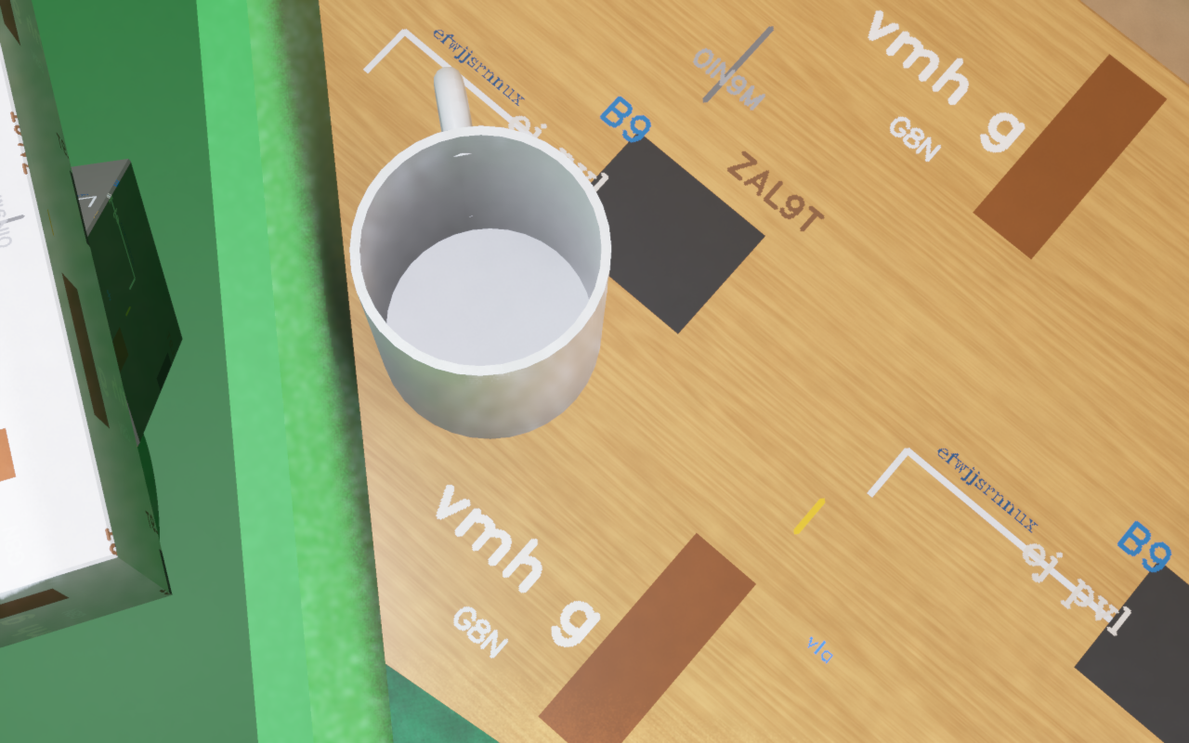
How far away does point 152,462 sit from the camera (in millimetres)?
625

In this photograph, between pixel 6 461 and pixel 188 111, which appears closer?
pixel 6 461

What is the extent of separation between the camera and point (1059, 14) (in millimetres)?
680

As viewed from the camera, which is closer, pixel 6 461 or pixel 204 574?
pixel 6 461

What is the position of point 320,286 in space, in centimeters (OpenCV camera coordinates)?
(-8.4, -2.6, 54.0)

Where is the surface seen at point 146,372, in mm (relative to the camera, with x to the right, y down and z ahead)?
(-139, 0, 548)

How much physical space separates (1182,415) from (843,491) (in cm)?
12.8

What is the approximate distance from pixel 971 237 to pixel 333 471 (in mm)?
274

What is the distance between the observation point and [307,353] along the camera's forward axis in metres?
0.48

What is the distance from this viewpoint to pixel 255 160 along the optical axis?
0.42 m

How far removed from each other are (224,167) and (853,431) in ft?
0.96

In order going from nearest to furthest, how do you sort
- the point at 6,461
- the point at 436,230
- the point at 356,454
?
the point at 6,461 → the point at 356,454 → the point at 436,230

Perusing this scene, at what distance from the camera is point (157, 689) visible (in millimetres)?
607

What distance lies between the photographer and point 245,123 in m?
0.43

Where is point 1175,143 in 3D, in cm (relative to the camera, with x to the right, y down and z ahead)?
(22.0, -8.6, 66.9)

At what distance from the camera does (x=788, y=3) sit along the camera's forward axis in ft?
2.22

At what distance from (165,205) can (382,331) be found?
149 millimetres

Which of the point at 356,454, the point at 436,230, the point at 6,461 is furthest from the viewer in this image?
the point at 436,230

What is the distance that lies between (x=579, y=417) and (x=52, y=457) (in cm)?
24.4

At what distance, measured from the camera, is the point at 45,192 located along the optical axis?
46.3 cm

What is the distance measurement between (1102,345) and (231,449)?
31.9 centimetres

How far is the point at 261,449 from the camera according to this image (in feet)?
1.34
